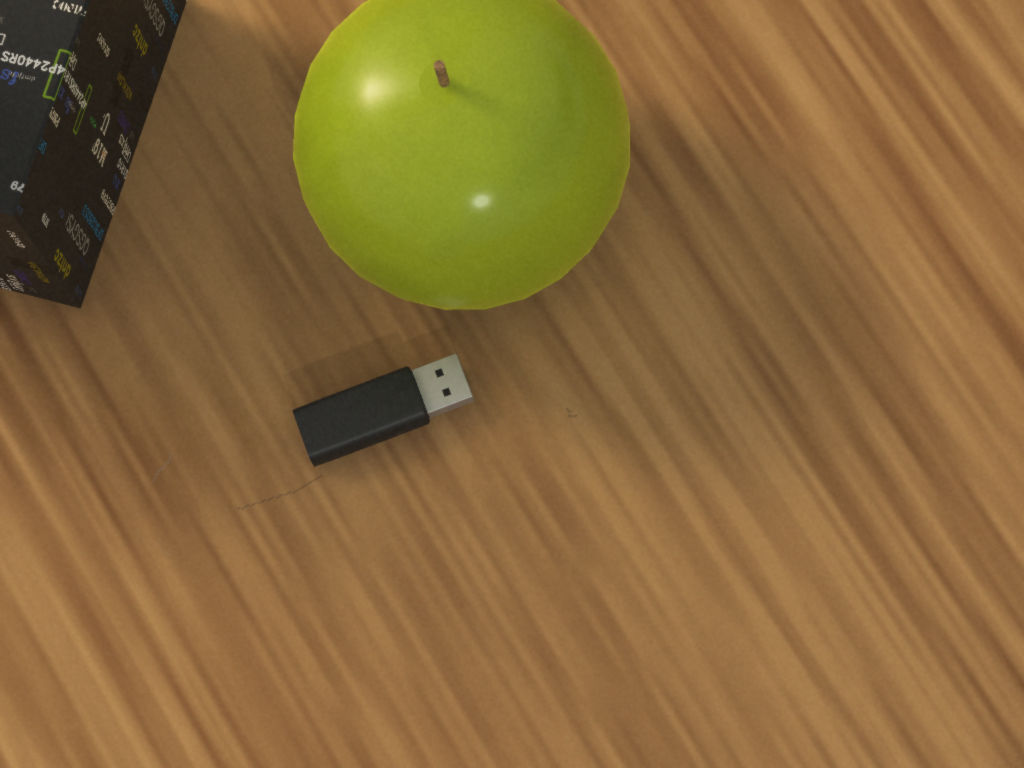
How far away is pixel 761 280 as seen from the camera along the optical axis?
766mm

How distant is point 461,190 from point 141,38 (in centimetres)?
11.2

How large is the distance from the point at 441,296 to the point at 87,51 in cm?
10.2

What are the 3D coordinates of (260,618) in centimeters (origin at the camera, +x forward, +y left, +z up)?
(75.3, 6.1, -5.7)

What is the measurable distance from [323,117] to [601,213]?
0.07m

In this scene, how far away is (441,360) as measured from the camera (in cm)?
76.0

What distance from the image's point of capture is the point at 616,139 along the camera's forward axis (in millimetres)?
726

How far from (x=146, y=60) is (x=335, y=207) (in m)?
0.09

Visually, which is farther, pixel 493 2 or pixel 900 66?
pixel 900 66

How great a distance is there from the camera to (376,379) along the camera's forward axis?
758 millimetres

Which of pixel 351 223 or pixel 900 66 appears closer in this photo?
pixel 351 223

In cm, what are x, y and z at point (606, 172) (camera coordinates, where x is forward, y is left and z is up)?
(72.4, -2.2, 4.9)

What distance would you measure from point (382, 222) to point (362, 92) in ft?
0.10

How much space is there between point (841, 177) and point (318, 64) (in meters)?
0.14

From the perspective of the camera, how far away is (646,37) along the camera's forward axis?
30.99 inches

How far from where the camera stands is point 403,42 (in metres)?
0.71

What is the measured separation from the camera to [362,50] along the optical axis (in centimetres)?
71.8

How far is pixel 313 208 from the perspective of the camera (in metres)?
0.73

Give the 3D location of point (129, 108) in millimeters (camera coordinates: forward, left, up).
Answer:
(777, 96, 69)

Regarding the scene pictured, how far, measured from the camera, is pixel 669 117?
78.0 centimetres

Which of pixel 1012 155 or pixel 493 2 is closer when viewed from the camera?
pixel 493 2
